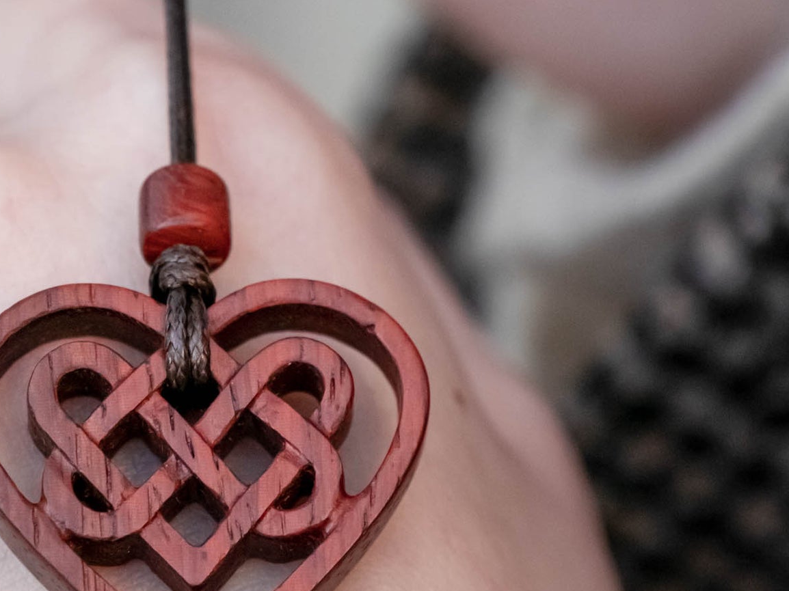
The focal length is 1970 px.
Range to the heart-shaped wood frame at pixel column 144, row 339 (centimeters)? Roughly is fine. Tell me briefly.

Looks like 17 cm.

dist the heart-shaped wood frame at pixel column 144, row 339 to the wooden heart pendant at pixel column 187, row 451 (centimeters)? Roughly is fine. Tell me briefly.

roughly 1 cm

If I'm looking through this camera, how far away is the wooden heart pendant at pixel column 187, row 451 (centimeters)? Roughly is fine. Tell me briefly.

16 cm.

Would the surface at column 108, row 223 be more than 30 cm from the camera in this shot?

no

Can you tell how far the red wooden bead at pixel column 185, row 212 is from the camera (centimeters)? Roughly is fine. Tell me briefly.

Looks like 17 cm.

Next, the distance between the cord knot loop at pixel column 185, row 313 and the surface at column 403, row 363. Use centimeters. Roughly is fine. Tell me briefly.

I'd say 2 cm.

What's the depth to the cord knot loop at pixel column 185, row 313 (centimeters)? Roughly is fine. Tell me briefly.

Roughly 17 cm.

